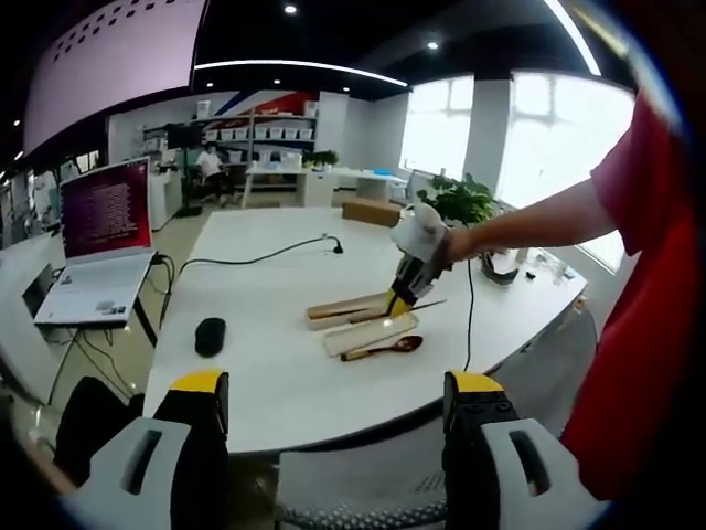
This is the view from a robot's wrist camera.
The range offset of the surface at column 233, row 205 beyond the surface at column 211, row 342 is 3533 mm.
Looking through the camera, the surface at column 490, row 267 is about 802 mm away.
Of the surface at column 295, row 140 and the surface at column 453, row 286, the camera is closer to the surface at column 453, row 286.
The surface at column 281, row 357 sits 411 mm from the camera.
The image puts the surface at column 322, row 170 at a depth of 3211 mm.
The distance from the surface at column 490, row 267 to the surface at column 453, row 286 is 236 mm.
